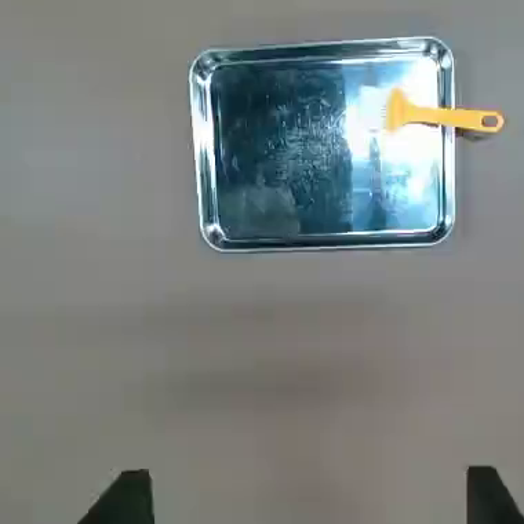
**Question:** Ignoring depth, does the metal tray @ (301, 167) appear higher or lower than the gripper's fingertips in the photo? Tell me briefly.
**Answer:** The metal tray @ (301, 167) is higher in the photo.

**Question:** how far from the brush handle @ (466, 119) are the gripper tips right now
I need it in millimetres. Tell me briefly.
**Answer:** That's about 442 mm.

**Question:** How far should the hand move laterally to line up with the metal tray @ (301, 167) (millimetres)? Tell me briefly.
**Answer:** 38 mm left or so.

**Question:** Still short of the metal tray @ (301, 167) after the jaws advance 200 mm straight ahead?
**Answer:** yes

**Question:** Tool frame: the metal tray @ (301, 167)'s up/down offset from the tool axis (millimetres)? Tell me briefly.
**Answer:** I'd say 128 mm up.

